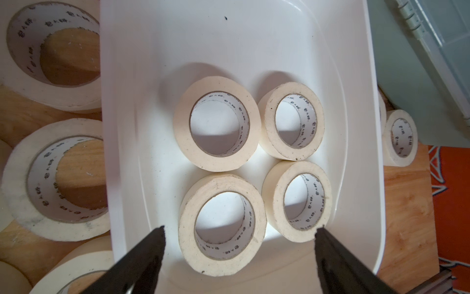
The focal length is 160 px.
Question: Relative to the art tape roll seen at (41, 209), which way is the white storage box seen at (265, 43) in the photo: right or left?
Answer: right

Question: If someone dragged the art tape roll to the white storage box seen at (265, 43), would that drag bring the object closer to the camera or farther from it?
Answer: farther

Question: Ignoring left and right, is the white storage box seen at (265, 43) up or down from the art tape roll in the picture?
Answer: up

